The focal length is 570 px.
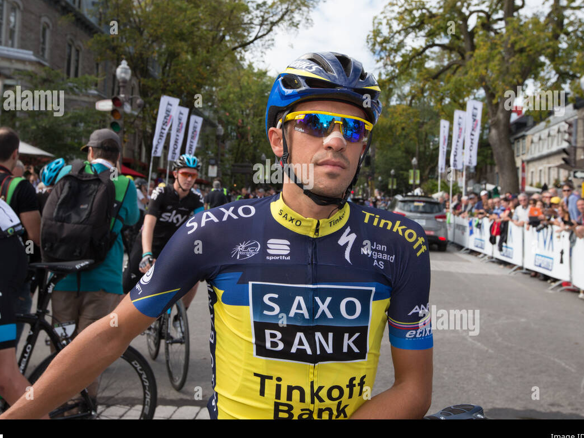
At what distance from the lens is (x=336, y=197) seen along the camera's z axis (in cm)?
178

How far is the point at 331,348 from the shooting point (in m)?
1.77

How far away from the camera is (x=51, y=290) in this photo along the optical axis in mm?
3872

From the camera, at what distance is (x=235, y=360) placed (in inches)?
70.6

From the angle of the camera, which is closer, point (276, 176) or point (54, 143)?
point (276, 176)

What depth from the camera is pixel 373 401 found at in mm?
1754

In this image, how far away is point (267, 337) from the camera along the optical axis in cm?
177

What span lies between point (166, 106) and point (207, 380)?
1539 centimetres

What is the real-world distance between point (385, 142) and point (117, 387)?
2889 centimetres

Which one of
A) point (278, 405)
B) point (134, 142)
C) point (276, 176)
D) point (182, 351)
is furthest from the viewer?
point (134, 142)

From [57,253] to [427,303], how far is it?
2.91 m

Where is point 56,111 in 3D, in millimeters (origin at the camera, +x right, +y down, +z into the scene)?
(-8737, -3981, 20765)

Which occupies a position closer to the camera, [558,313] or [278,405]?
[278,405]

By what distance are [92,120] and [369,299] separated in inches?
902

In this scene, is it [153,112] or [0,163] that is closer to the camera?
[0,163]

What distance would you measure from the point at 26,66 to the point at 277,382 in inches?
1054

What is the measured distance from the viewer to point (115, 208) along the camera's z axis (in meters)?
4.24

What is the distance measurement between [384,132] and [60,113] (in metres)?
16.8

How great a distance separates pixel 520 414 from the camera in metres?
4.60

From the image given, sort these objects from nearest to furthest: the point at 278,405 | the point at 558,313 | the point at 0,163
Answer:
the point at 278,405 → the point at 0,163 → the point at 558,313

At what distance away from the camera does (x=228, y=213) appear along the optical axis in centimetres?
190

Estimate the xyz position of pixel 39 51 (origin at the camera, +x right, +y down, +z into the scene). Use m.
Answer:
(-13.16, -8.71, 29.02)

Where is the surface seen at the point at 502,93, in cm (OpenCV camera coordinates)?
(918, -549, 2467)
